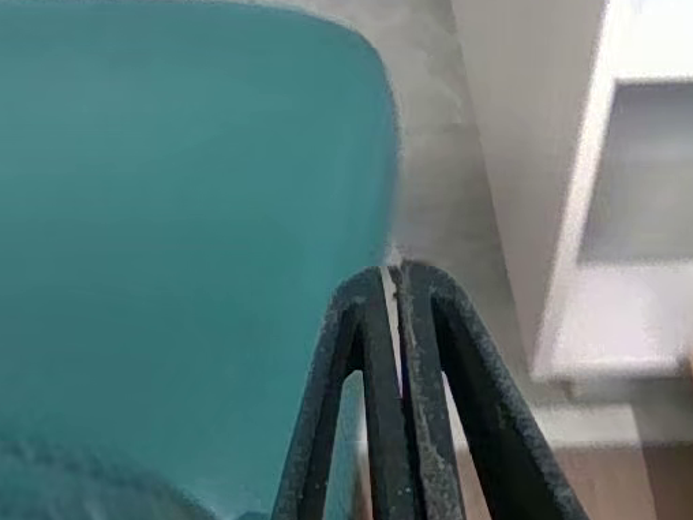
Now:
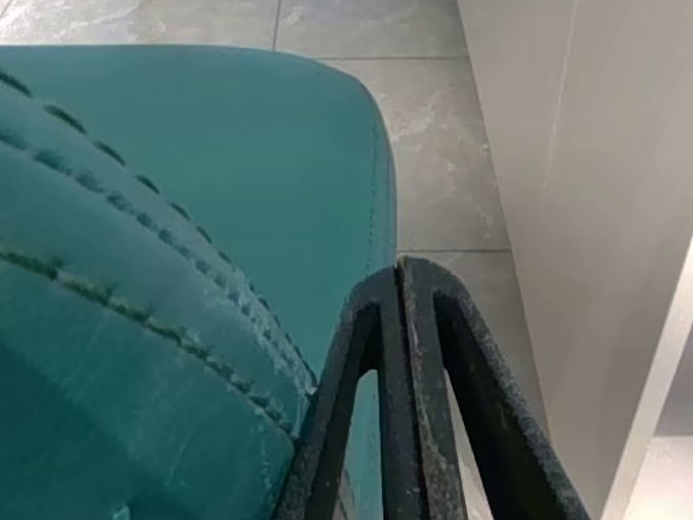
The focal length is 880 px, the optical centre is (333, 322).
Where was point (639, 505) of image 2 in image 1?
[571, 317]
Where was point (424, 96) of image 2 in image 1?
out of view
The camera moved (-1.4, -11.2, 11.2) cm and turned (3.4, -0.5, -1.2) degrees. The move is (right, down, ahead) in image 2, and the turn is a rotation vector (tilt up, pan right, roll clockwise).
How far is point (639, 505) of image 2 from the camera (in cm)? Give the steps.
Same point in image 1: (571, 317)
Lens distortion: small
Corrected for the turn = (571, 317) rotated by (-3.4, 0.5, 1.2) degrees = (579, 374)
Disparity in y = 374 - 505 = -131 px
Pixels from centre = 374 - 322 = 52 px
Depth = (focal length * move down - pixels from centre * move ahead) / disparity = (880 * (-11.2) - 52 * 11.2) / (-131) = (-9856 - 582.4) / (-131) = -10438.4 / (-131) = 79.7 cm
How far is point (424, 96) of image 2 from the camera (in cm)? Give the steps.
Same point in image 1: out of view, so can't triangulate
Estimated depth ≈ 154.8 cm
